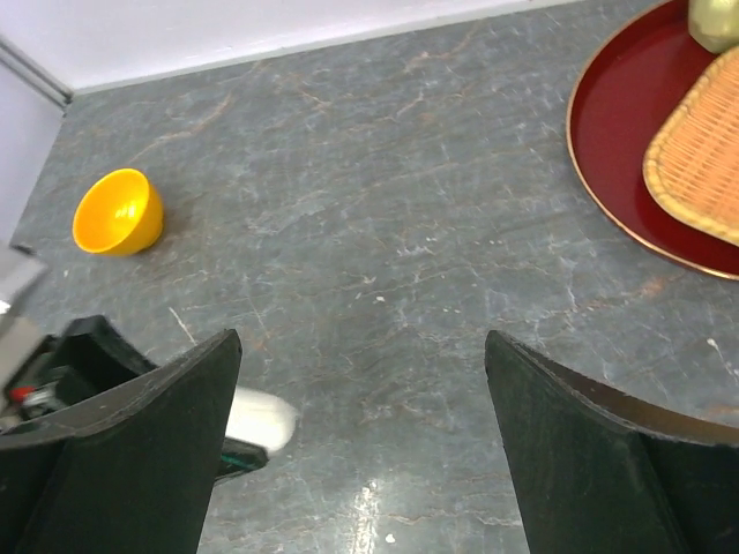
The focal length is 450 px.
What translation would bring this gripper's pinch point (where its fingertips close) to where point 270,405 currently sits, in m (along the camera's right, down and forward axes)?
(-0.056, 0.055, 0.119)

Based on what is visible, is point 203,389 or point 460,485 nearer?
point 203,389

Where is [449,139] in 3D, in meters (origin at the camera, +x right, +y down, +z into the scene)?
(0.087, -0.147, 0.477)

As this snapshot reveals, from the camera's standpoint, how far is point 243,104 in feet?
2.000

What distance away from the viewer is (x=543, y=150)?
437 millimetres

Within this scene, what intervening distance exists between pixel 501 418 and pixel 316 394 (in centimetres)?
31.1

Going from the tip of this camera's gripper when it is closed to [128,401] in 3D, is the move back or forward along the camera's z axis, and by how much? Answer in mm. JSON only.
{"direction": "back", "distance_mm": 60}

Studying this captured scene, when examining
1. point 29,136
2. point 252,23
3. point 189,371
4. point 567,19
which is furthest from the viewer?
point 29,136

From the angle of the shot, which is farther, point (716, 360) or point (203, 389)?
point (716, 360)

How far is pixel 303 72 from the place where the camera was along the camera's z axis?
59.3 centimetres

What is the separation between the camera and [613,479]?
0.073m

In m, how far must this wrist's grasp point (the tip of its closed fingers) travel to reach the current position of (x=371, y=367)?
0.272

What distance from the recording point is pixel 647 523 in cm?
6.6

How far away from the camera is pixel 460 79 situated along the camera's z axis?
1.649 ft

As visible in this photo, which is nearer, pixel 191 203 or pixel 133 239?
pixel 133 239

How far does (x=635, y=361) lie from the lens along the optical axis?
0.345m

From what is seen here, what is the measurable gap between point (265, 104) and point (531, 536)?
1.943ft

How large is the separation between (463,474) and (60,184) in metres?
0.703

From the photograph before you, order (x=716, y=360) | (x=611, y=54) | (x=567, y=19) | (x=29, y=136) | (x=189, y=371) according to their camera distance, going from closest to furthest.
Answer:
(x=189, y=371) < (x=716, y=360) < (x=611, y=54) < (x=567, y=19) < (x=29, y=136)

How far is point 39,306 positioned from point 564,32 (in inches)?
28.48

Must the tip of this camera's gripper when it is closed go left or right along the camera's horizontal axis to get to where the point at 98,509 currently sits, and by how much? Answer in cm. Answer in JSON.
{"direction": "left", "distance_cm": 4.1}

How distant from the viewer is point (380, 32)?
57.6 cm

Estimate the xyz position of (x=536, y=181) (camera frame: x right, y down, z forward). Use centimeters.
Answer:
(16.0, -9.1, 42.7)

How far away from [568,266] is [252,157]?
1.279 feet

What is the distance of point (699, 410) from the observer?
0.321 metres

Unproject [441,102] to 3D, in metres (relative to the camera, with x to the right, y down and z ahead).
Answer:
(0.082, -0.195, 0.499)

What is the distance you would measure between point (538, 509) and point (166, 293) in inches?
20.01
